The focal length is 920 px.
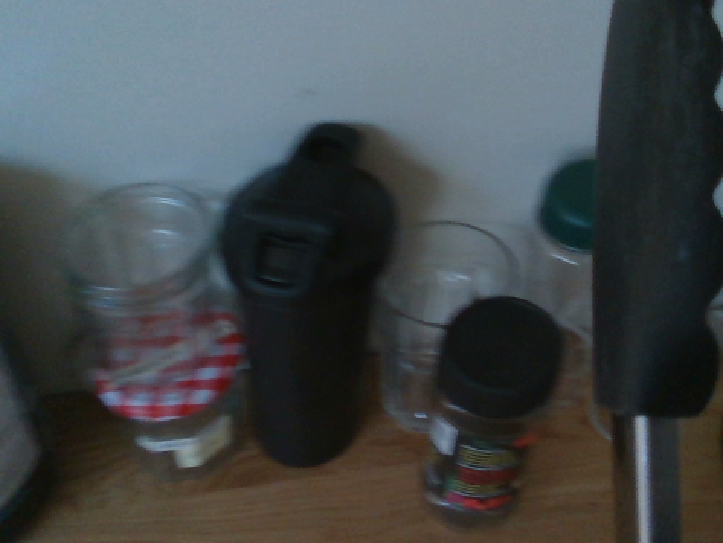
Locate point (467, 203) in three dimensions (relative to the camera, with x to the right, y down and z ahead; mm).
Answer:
(67, -43, 579)

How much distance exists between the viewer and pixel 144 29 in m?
0.451

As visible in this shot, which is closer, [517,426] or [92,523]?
[517,426]

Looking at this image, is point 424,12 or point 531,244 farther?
point 531,244

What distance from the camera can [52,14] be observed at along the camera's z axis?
1.440ft

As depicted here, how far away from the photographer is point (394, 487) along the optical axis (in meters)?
0.605

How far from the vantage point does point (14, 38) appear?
44.6cm

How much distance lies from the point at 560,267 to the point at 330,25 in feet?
0.641

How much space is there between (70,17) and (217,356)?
0.665 ft

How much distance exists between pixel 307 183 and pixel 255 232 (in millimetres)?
38

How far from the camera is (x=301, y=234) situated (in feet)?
1.481

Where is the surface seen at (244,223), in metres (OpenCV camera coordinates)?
(-0.058, -0.024, 0.460)

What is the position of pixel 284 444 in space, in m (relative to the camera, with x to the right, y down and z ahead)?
(-0.048, 0.108, 0.587)

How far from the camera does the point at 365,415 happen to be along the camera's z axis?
0.637m

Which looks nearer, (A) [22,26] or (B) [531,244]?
(A) [22,26]

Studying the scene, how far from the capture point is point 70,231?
0.514 m

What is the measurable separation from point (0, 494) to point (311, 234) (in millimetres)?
226

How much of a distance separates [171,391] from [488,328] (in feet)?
0.590

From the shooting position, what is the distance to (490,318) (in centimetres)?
49.9

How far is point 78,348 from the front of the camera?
53.9cm

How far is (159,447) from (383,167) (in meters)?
0.212
